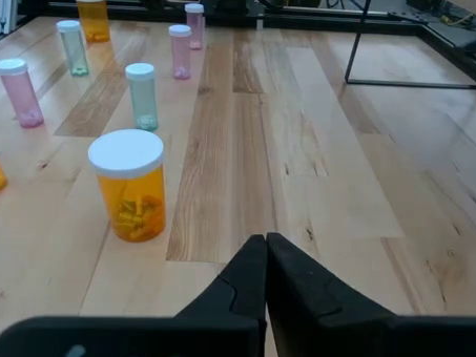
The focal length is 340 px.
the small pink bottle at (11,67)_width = 24 mm
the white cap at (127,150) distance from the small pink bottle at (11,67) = 188 mm
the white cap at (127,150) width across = 44 mm
